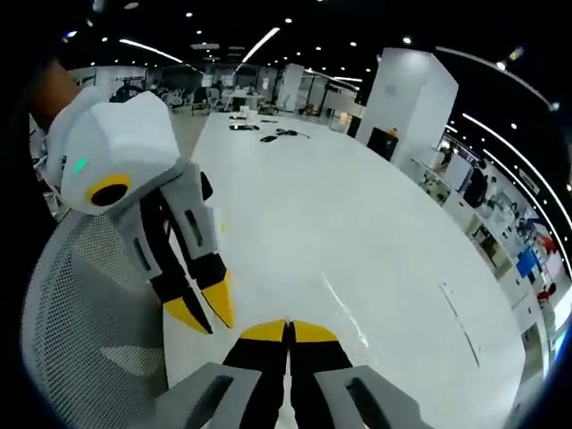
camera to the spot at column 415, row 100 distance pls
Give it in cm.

159.5cm.

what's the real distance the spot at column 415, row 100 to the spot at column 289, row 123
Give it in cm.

193.2cm.

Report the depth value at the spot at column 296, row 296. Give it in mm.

282mm.

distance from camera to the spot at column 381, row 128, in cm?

219.7cm.

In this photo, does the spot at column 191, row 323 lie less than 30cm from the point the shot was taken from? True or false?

True.

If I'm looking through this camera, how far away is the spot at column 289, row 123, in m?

1.250m.

